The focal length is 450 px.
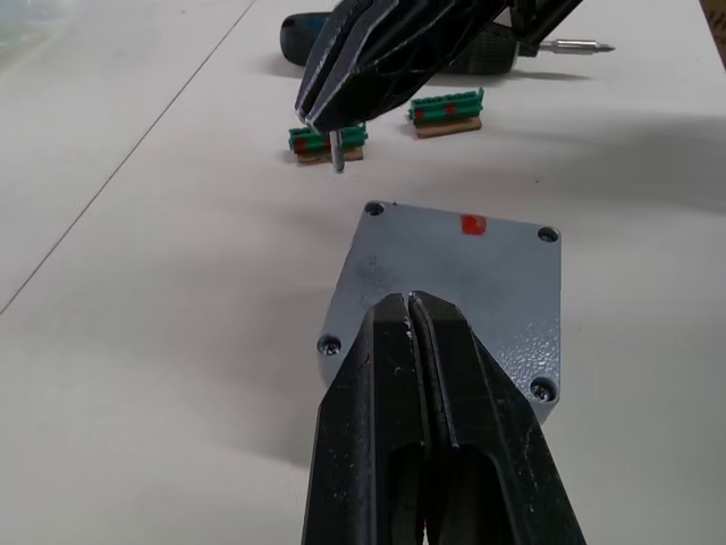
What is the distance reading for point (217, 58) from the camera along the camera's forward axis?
1.220ft

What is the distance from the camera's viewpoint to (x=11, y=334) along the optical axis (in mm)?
220

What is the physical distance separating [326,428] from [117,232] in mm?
247

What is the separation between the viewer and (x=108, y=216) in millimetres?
267

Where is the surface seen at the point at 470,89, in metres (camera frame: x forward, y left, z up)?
(0.325, -0.078, 0.134)

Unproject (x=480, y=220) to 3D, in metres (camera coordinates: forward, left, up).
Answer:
(0.165, -0.043, 0.019)

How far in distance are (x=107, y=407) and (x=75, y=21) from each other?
41.3cm

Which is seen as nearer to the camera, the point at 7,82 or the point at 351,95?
the point at 351,95

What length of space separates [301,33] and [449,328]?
0.324m

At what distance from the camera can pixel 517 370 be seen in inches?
5.11

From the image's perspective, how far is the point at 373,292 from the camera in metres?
0.150

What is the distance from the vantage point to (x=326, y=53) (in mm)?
122

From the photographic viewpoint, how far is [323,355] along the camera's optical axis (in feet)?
0.450

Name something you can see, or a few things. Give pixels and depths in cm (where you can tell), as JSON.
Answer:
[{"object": "lid", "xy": [454, 284], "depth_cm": 14.9}, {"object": "small screw", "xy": [337, 147]}, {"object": "electric screwdriver", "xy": [454, 47], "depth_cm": 12.4}]

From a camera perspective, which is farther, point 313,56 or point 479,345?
point 313,56

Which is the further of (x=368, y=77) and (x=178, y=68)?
(x=178, y=68)

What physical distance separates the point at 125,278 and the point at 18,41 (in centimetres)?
32.8

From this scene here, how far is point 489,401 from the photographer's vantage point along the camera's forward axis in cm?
6.2
